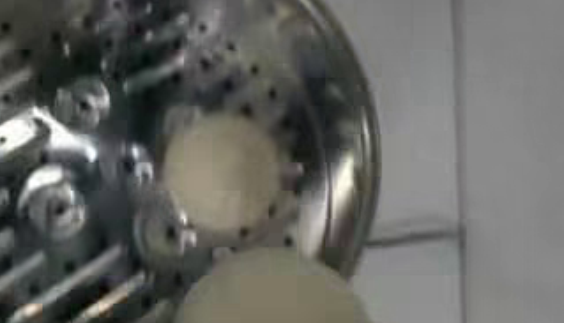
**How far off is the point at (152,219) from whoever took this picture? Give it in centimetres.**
37.2 cm

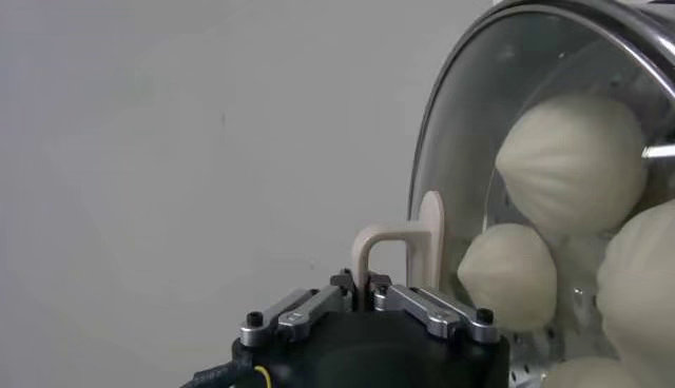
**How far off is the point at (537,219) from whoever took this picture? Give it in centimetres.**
18.9 cm

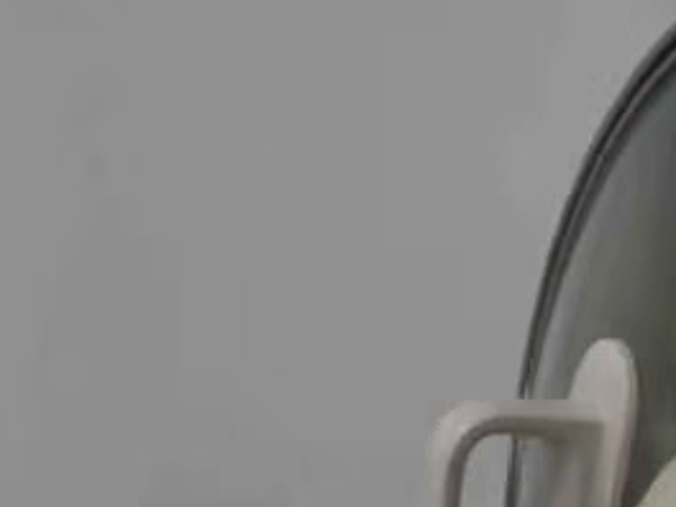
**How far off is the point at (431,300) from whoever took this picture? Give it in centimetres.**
57.0 cm

